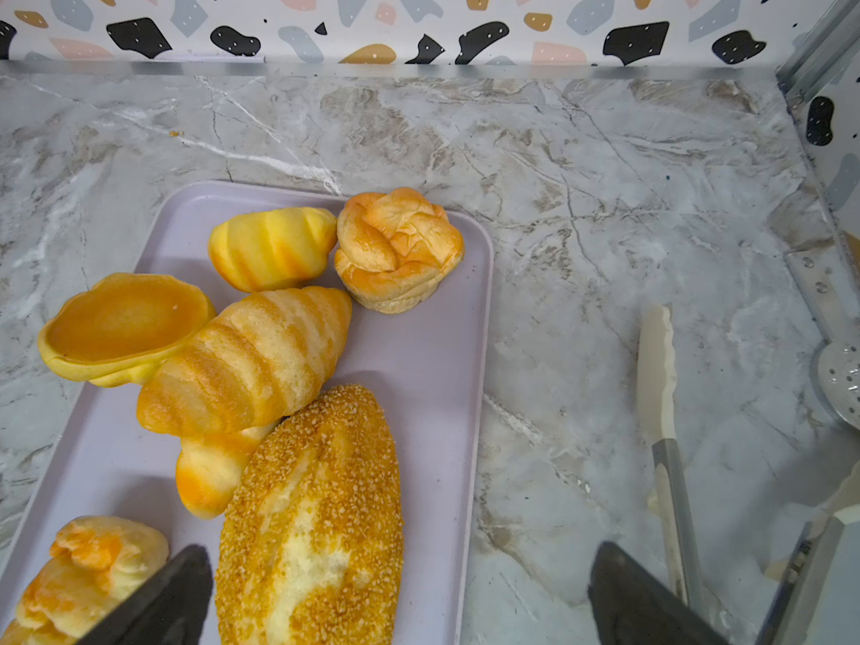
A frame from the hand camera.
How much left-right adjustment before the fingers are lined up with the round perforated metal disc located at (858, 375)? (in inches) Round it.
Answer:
12 in to the right.
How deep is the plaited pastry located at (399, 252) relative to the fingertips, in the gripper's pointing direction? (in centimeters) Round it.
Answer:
20 cm.
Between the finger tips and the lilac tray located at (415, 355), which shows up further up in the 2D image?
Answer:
The lilac tray located at (415, 355).
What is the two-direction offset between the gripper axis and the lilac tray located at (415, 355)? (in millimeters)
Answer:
13 mm to the right, 46 mm down.
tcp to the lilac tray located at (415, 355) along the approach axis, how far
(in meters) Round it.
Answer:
0.18 m.
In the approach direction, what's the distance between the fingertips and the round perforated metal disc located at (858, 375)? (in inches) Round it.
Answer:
6 in.
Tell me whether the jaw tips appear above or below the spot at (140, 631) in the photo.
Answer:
Above.
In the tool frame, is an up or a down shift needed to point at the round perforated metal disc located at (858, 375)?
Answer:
Down.
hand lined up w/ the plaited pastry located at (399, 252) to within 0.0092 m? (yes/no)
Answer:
No.
